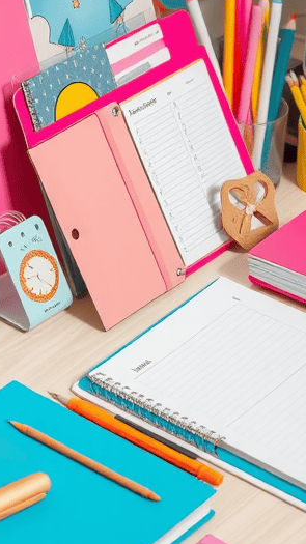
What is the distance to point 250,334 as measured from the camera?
1035 millimetres

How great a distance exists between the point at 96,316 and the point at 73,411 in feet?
0.51

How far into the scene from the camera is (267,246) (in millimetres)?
1102

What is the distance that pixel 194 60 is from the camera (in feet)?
3.81

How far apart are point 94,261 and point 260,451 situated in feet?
0.79

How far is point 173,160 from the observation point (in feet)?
3.68

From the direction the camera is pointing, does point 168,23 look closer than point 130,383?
No

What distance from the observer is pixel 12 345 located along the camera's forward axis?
3.35 ft

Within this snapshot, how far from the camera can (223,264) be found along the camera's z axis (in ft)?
3.75

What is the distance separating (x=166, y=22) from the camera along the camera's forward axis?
3.76 ft

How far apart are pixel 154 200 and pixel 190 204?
0.16 ft

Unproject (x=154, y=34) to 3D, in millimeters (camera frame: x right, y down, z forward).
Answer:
(1, -237, 1141)

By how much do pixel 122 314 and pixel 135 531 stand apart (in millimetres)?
272

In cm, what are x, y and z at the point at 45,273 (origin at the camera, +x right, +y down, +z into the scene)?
(-10, 0, 104)

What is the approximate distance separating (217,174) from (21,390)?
1.14 ft

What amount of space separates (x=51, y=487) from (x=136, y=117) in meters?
0.40

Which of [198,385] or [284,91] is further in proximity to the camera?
[284,91]

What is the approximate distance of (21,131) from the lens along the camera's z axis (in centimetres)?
107

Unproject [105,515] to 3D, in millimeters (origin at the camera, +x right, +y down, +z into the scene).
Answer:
(-34, 175, 831)

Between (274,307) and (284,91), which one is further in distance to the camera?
(284,91)

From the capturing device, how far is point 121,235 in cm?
106
